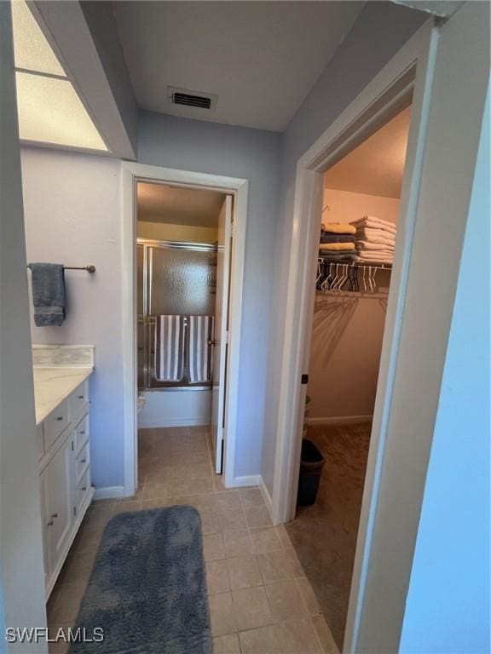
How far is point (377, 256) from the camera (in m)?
2.391
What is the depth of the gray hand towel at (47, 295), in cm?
159.2
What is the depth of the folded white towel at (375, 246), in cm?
238.3
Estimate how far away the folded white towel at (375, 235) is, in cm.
237.5
